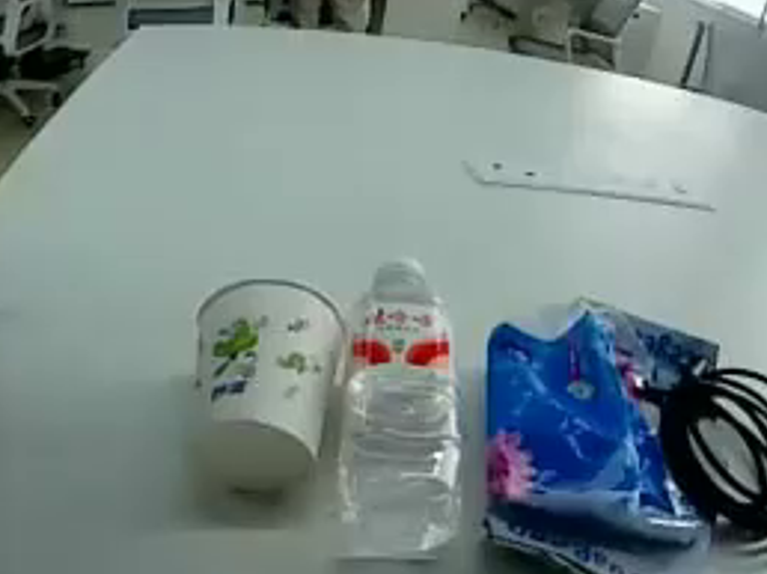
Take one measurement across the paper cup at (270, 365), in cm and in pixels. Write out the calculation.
Real size ≈ 9.5 cm
Opposite edges: (263, 491), (275, 280)
Size in the image = √((275 - 263)² + (491 - 280)²) = 211 px
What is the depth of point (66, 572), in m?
0.210
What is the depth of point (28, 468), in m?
0.242
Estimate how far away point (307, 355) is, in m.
0.265
